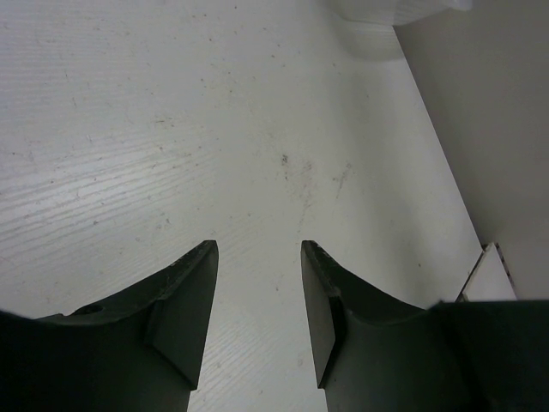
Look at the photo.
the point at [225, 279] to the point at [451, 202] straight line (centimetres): 45.1
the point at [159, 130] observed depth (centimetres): 23.3
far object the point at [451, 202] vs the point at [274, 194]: point at [451, 202]
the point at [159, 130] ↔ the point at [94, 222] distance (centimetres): 7.9
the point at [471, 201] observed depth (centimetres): 61.2
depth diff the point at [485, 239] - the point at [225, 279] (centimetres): 38.0
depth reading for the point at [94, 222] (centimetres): 19.3
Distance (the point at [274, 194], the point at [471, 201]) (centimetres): 49.1
